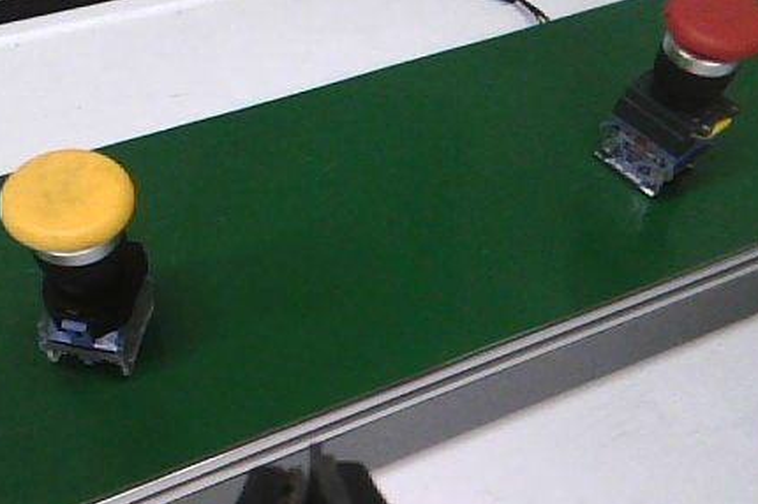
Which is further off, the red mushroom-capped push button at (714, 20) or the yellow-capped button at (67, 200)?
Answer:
Of the red mushroom-capped push button at (714, 20) and the yellow-capped button at (67, 200), the one farther from the camera is the red mushroom-capped push button.
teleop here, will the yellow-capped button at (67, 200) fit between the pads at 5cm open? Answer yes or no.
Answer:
Yes.
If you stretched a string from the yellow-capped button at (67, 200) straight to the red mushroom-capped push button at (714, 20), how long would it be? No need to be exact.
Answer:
The direct distance between the yellow-capped button at (67, 200) and the red mushroom-capped push button at (714, 20) works out to 23cm.
